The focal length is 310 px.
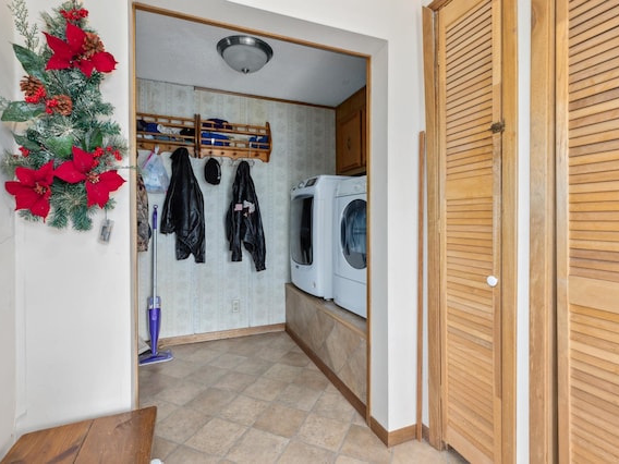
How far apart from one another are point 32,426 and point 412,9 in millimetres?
2340

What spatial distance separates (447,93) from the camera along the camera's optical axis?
4.70 feet

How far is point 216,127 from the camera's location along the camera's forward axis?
288cm

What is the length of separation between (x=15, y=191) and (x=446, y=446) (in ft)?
6.63

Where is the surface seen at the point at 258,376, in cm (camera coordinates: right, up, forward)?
(-38, -107, 229)

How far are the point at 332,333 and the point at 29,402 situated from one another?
1580 mm

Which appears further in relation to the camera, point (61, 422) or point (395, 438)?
point (395, 438)

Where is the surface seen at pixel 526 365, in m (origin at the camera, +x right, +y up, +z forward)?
(0.79, -0.49, 1.13)

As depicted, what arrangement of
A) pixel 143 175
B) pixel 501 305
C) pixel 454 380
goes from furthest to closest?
pixel 143 175 > pixel 454 380 > pixel 501 305

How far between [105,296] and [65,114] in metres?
0.61

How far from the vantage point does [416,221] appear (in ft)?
5.25

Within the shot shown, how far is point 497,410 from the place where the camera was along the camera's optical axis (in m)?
1.22

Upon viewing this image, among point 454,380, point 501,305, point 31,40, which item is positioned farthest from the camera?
point 454,380

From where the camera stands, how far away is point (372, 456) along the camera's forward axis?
59.1 inches

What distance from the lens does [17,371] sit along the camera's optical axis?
3.27 feet

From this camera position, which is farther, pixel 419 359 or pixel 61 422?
pixel 419 359

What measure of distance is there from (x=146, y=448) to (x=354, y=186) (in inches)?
66.8

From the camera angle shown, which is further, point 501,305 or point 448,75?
point 448,75

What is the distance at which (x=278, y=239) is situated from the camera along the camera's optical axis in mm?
3166

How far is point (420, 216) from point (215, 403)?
169 cm

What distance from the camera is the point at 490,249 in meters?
1.25

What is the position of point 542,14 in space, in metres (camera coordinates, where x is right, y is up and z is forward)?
(0.77, 0.72, 1.03)

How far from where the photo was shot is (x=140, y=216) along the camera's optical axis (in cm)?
235
